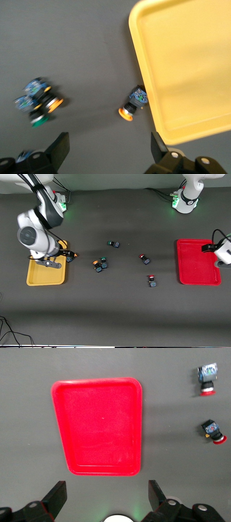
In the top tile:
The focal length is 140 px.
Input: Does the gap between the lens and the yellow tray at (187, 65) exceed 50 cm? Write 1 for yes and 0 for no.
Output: 0
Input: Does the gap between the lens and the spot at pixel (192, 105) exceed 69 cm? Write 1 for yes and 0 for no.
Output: 0
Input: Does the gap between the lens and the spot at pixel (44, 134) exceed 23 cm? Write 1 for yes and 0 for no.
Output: 1
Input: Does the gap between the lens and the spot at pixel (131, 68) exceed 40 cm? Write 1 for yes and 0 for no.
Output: 0
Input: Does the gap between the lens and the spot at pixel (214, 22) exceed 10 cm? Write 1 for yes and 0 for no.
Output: 1
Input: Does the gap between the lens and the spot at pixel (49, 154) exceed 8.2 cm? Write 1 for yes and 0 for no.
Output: 1
